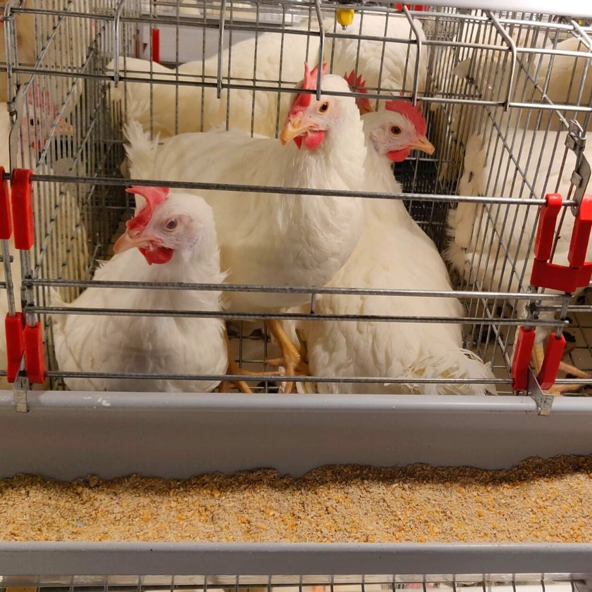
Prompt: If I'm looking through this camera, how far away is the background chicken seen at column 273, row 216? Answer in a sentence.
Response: It's 110.6 centimeters away.

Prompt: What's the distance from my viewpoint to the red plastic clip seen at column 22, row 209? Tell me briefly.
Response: Roughly 89.9 centimeters from the viewpoint.

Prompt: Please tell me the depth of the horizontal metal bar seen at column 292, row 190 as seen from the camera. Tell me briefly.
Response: Roughly 93.1 centimeters.

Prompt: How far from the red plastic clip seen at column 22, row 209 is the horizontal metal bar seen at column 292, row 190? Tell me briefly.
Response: approx 24.3 centimeters

